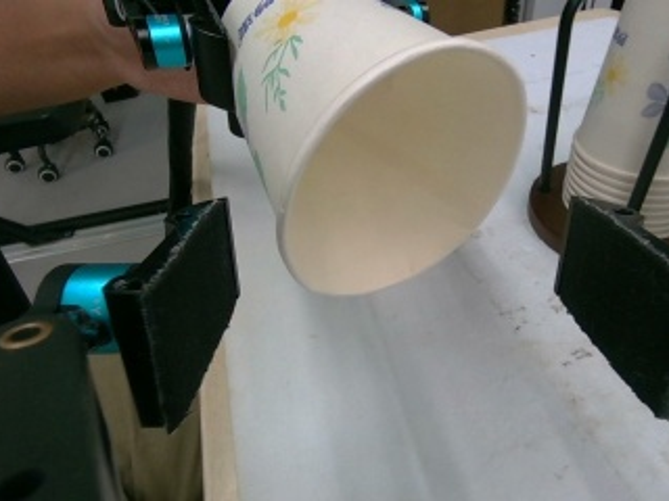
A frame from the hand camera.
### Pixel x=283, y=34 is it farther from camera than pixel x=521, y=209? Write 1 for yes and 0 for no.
0

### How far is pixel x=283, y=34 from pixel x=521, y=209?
The vector from pixel x=283, y=34 to pixel x=521, y=209 has a length of 22.5 cm.

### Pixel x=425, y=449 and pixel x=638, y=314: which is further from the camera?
In terms of distance to the camera, between pixel x=425, y=449 and pixel x=638, y=314 the larger belongs to pixel x=425, y=449.

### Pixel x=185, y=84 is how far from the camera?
In this image, the depth of pixel x=185, y=84 is roughly 25.8 cm.

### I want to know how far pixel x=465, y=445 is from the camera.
In this image, the depth of pixel x=465, y=445 is roughly 18.3 cm.

